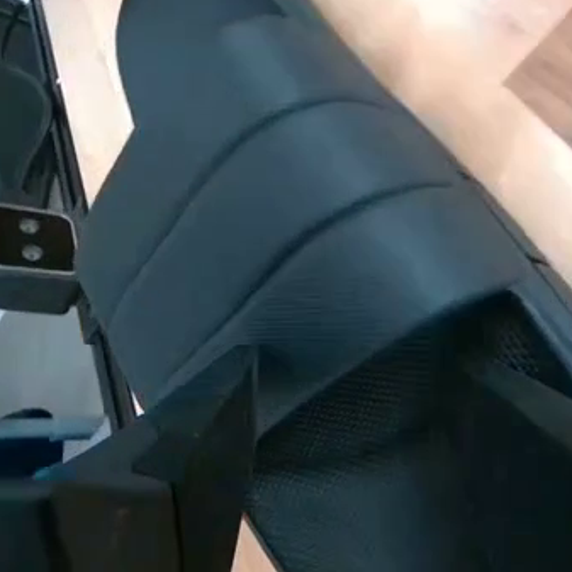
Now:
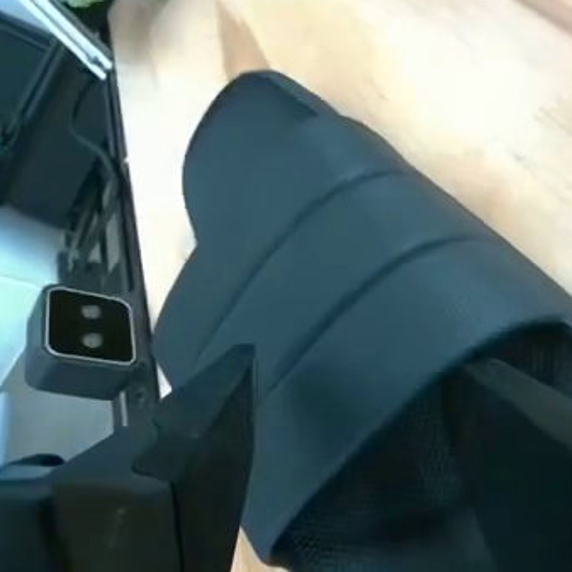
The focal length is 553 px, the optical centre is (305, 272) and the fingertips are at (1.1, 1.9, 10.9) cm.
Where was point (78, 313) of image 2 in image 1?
[16, 228]
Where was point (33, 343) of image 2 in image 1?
out of view
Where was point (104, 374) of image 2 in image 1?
[50, 287]
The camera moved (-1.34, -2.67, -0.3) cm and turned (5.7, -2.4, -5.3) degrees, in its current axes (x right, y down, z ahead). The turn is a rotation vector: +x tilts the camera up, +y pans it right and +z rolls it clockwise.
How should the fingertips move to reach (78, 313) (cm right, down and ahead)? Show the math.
Same point in image 1: (16, 228)
Lens distortion: small
With the camera's turn undone = (16, 228) rotated by (-5.7, 2.4, 5.3) degrees = (49, 259)
Parallax in y = 259 − 313 = -54 px
Pixels from centre = 259 − 272 = -13 px
Depth = (focal length × move down − pixels from centre × move ahead) ÷ parallax = (553 × (-2.67) − (-13) × (-0.3)) ÷ (-54) = (-1476.51 − 3.9) ÷ (-54) = -1480.41 ÷ (-54) = 27.4 cm
Right of the camera = (x − centre x) × depth ÷ focal length = (78 − 305) × 27.4 ÷ 553 = -11.2 cm
Down from the camera = (y − centre y) × depth ÷ focal length = (313 − 272) × 27.4 ÷ 553 = 2.0 cm
From the fingertips = (right, down, depth) − fingertips = (-11.2, 2.0, 27.4) − (1.1, 1.9, 10.9) = (-12.3, 0.1, 16.5) cm
Is that point where the fingertips would close? no
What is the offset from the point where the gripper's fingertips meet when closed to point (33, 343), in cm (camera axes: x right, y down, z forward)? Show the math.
Same point in image 1: out of view, so can't triangulate
Depth ≈ 25.2 cm
Right of the camera = (x − centre x) × depth ÷ focal length = (33 − 305) × 25.2 ÷ 553 = -12.4 cm
Down from the camera = (y − centre y) × depth ÷ focal length = (343 − 272) × 25.2 ÷ 553 = 3.2 cm
From the fingertips = (right, down, depth) − fingertips = (-12.4, 3.2, 25.2) − (1.1, 1.9, 10.9) = (-13.5, 1.3, 14.3) cm
Is that point where the fingertips would close? no
